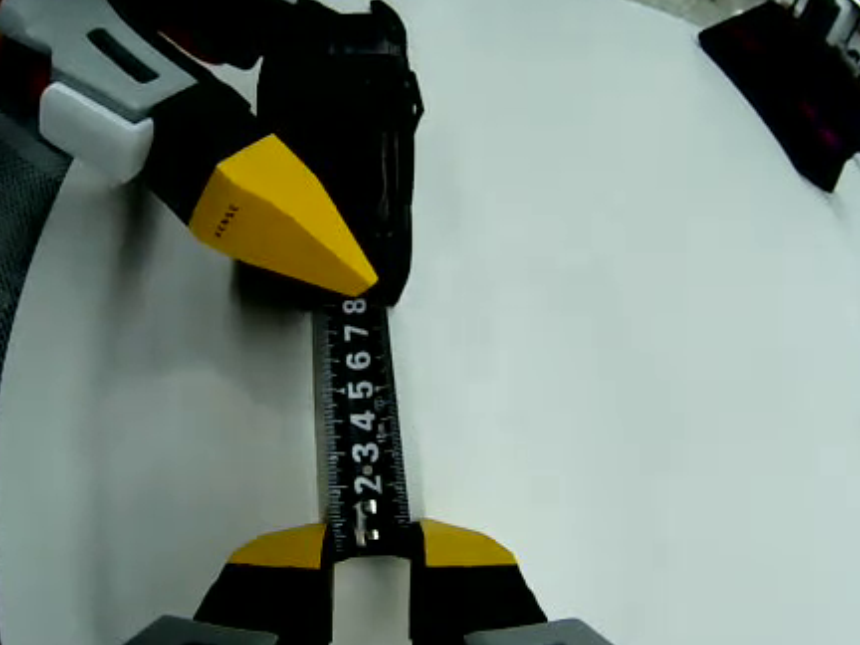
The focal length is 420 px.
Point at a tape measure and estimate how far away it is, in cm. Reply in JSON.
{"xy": [357, 409], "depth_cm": 11.9}
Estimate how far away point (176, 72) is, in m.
0.092
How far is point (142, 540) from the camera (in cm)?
12.2
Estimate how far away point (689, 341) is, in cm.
15.1
